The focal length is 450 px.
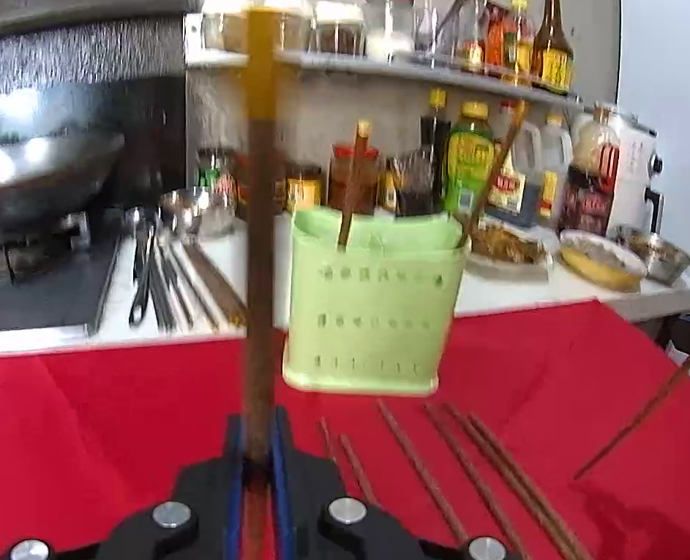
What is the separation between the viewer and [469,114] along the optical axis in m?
0.854

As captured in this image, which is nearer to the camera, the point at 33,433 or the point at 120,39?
the point at 33,433

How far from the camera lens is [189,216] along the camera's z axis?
643 mm

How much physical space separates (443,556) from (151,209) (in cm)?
77.4

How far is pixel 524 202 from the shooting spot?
899 millimetres

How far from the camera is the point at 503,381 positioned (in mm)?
417

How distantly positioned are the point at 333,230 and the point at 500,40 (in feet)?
2.179

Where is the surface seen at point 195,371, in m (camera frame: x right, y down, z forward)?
(-0.130, 0.080, 0.374)

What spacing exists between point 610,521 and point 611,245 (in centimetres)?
64.7

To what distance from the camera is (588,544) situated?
249 millimetres

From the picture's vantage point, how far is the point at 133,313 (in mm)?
454

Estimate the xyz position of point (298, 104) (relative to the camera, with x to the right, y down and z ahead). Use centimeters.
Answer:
(-7.5, -32.4, 78.3)

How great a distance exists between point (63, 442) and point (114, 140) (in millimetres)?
466

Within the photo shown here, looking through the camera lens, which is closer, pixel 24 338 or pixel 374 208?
pixel 24 338

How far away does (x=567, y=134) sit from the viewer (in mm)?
885

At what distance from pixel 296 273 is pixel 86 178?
322 millimetres

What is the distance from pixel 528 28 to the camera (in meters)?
0.777

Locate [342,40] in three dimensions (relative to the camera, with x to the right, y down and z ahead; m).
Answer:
(0.012, -0.391, 0.666)

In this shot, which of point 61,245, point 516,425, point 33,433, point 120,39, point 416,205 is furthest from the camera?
point 416,205

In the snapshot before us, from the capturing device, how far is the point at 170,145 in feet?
2.400

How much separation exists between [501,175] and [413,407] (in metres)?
0.690

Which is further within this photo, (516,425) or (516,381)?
(516,381)

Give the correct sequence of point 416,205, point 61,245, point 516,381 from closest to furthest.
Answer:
point 516,381
point 61,245
point 416,205
